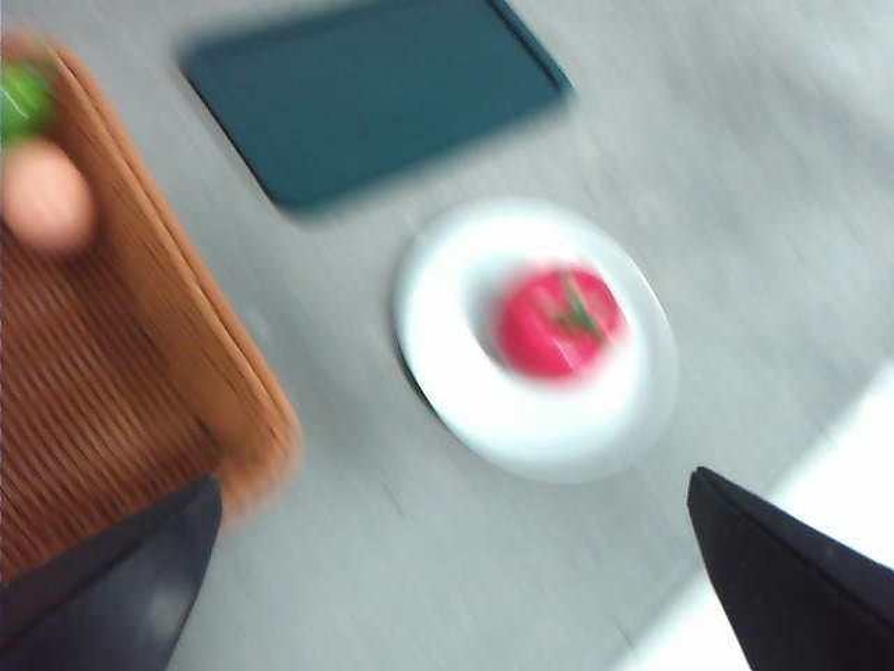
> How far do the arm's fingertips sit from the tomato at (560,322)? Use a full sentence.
Right now, the tomato at (560,322) is 261 millimetres from the gripper tips.
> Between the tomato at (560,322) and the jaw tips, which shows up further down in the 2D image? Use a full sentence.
In the 2D image, the jaw tips appear further down.
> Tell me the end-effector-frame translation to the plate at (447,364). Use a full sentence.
The fingertips will meet the plate at (447,364) after a gripper-frame move of 7 millimetres left, 87 millimetres down and 266 millimetres forward.
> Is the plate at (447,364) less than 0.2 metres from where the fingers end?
No
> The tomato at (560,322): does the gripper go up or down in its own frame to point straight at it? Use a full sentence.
For pointing at the tomato at (560,322), the required vertical shift in the gripper frame is down.
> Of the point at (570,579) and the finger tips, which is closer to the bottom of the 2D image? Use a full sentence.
The point at (570,579) is closer to the bottom edge than the finger tips.
